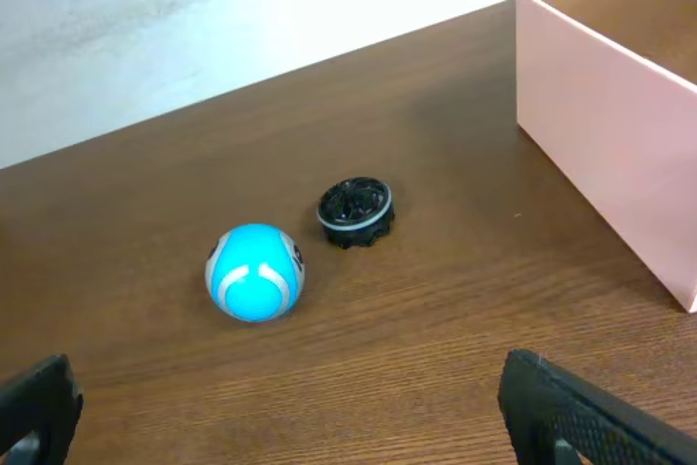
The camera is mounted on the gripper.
### lateral offset of the blue ball from the gripper fingers in centimetres? Reply in plain English.
About 2.1cm left.

### Tell me whether the jaws would still fall short of the blue ball once pushed 8cm along their axis. (yes/no)
yes

